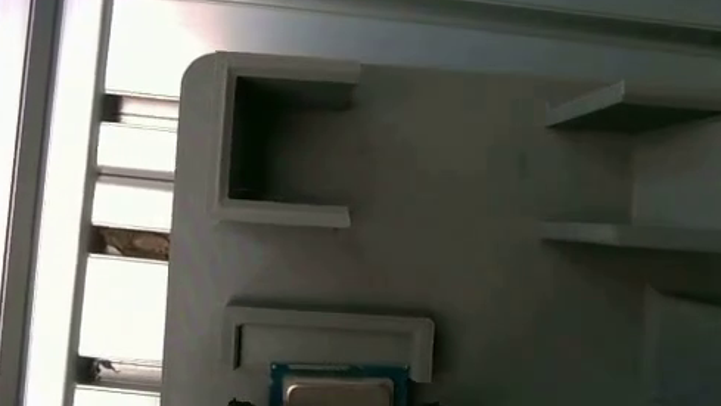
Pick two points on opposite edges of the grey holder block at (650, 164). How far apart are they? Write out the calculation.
Physical size ≈ 3.6 cm
Edge pixels: (646, 246), (654, 90)
Size in the image = √((654 - 646)² + (246 - 90)²) = 156 px
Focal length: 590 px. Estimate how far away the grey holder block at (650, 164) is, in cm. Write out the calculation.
Distance = focal length × physical size / size in the image = 590 × 3.6 / 156 = 13.6 cm
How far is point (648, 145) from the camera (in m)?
0.165
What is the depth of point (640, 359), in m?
0.172
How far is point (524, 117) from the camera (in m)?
0.171
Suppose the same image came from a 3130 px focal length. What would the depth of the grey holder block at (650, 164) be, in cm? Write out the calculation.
Distance = focal length × physical size / size in the image = 3130 × 3.6 / 156 = 72.2 cm
